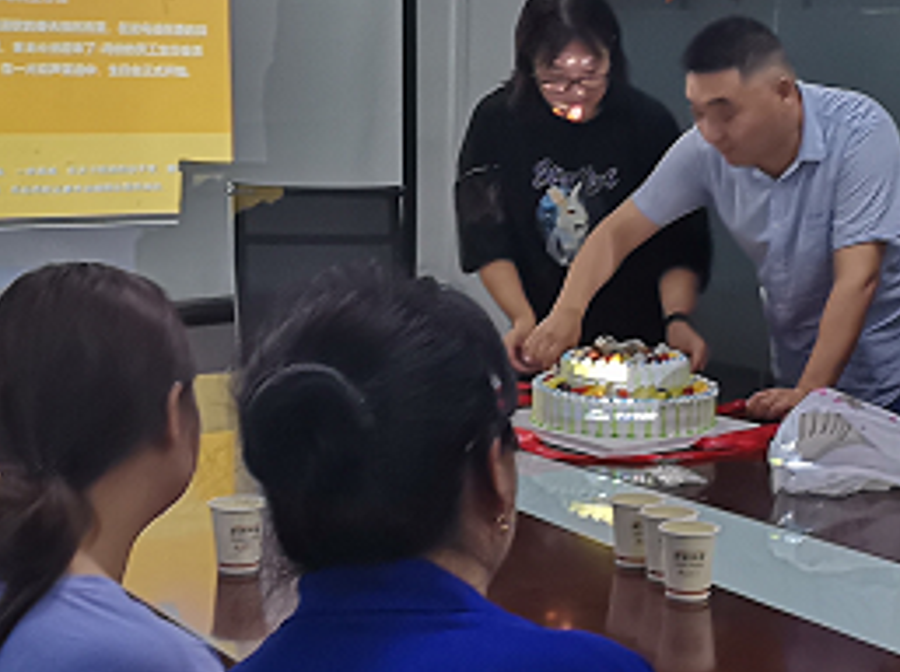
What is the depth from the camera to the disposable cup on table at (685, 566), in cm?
210.2
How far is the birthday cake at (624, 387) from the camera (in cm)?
297.1
